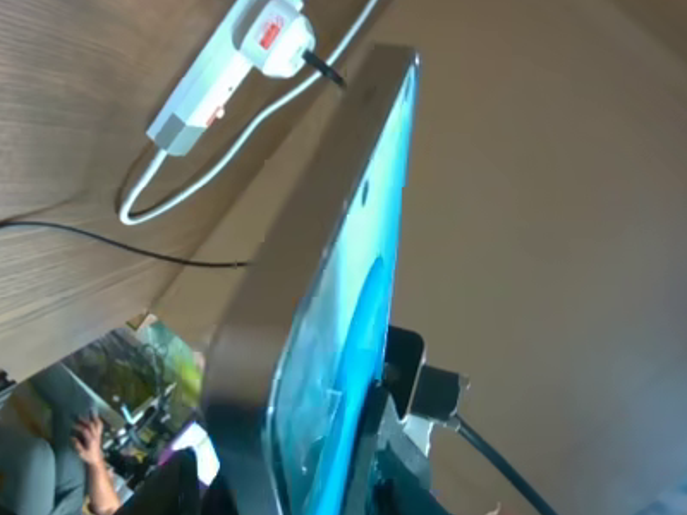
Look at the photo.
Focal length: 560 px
In this image, the depth of pixel (11, 242) is roughly 38.0 cm.
In this image, the depth of pixel (172, 315) is roughly 93.3 cm.
In this image, the depth of pixel (112, 212) is roughly 49.4 cm.
In this image, the depth of pixel (498, 493) is roughly 89.0 cm.
In this image, the depth of pixel (399, 2) is roughly 78.4 cm.
In this image, the depth of pixel (540, 321) is roughly 83.9 cm.
